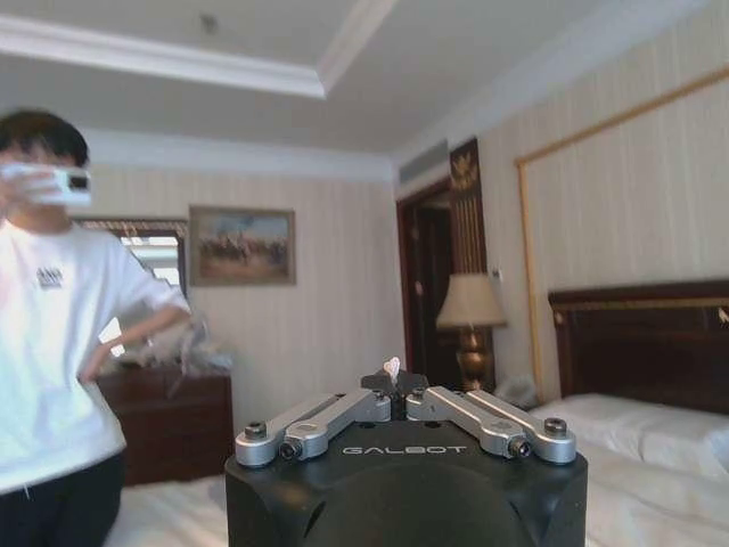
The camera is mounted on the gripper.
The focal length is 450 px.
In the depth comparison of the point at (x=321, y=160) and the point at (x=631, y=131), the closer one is the point at (x=631, y=131).
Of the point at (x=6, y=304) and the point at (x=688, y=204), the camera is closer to the point at (x=6, y=304).
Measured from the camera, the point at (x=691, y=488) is 1.09 m away.
